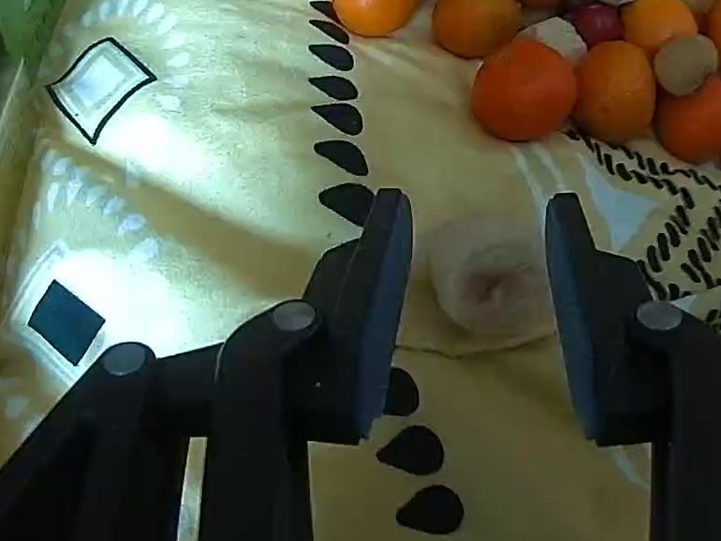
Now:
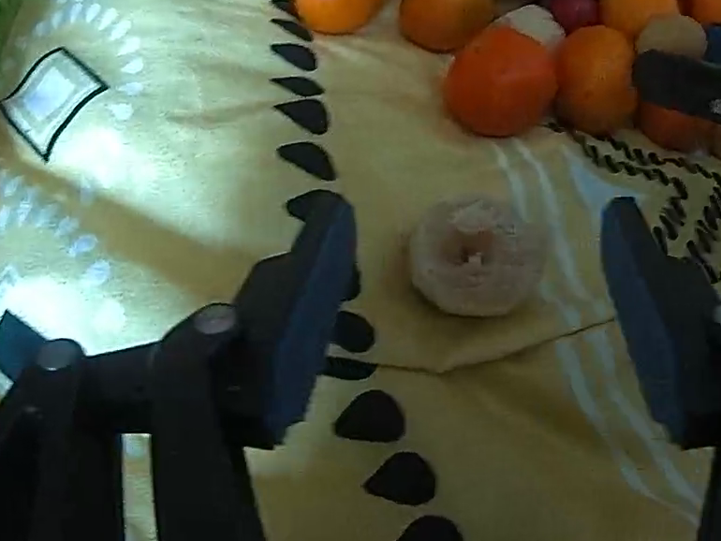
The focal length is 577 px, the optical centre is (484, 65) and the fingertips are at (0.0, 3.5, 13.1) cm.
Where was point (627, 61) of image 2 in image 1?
[645, 76]
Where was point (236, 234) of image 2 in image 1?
[274, 221]
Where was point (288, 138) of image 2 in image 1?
[324, 136]
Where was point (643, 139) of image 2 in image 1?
[658, 150]
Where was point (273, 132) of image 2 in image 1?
[310, 130]
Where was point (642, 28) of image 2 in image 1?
[661, 45]
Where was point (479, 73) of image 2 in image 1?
[505, 81]
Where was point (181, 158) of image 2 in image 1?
[224, 148]
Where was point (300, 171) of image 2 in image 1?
[334, 166]
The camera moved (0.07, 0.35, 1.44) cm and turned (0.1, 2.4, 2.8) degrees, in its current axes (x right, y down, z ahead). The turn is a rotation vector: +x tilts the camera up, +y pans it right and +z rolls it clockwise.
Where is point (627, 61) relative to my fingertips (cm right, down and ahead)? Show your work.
Same point in image 1: (645, 76)
Lens distortion: small
With the camera's turn undone = (645, 76) rotated by (-0.1, -2.4, -2.8) degrees = (620, 70)
Parallax in y = 70 - 61 = 9 px, too small to triangulate
Estimated depth ≈ 21.9 cm
Right of the camera ≈ 5.6 cm
Down from the camera ≈ -0.1 cm
From the fingertips = (right, down, depth) - fingertips = (5.6, -0.1, 21.9) - (0.0, 3.5, 13.1) = (5.6, -3.6, 8.8) cm
Is that point where the fingertips would close? no
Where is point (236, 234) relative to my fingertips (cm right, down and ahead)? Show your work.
Same point in image 1: (274, 221)
Lens distortion: too large to triangulate
Estimated depth ≈ 13.9 cm
Right of the camera ≈ -6.6 cm
Down from the camera ≈ 4.5 cm
From the fingertips = (right, down, depth) - fingertips = (-6.6, 4.5, 13.9) - (0.0, 3.5, 13.1) = (-6.6, 1.0, 0.8) cm
Is that point where the fingertips would close? no
